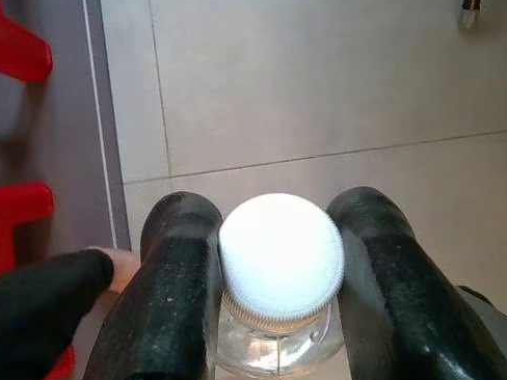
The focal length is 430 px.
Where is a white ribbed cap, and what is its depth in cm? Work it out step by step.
Location: (281, 244)
Edge pixels: (271, 194), (294, 321)
Span in pixels = sqrt((294 - 271)**2 + (321 - 194)**2) = 129 px
Real span ~ 2.7 cm
Depth = focal length * real span / span in pixels = 430 * 2.7 / 129 = 9.0 cm
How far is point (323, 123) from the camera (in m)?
0.676
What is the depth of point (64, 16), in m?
0.761
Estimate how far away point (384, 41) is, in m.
0.657
